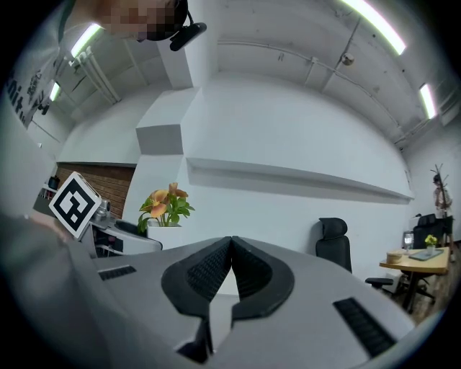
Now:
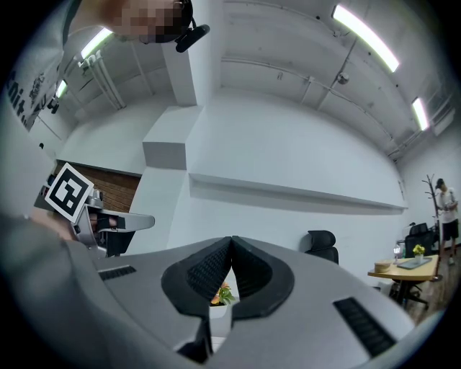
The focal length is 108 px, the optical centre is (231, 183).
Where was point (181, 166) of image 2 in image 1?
[178, 151]
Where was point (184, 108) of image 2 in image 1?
[180, 91]
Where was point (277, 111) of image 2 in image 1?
[280, 92]
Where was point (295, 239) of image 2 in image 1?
[305, 227]
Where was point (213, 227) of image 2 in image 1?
[215, 216]
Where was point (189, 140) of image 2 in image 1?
[184, 120]
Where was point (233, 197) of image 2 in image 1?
[236, 183]
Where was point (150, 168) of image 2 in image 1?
[145, 156]
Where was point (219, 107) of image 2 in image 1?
[217, 90]
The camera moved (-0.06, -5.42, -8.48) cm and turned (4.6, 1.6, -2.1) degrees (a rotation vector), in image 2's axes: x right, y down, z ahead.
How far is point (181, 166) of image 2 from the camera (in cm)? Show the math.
Same point in image 1: (178, 151)
Lens distortion: too large to triangulate
Depth by eye: about 79.1 cm
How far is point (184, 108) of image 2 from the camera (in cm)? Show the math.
Same point in image 1: (180, 91)
Lens distortion: too large to triangulate
Depth by eye: about 89.3 cm
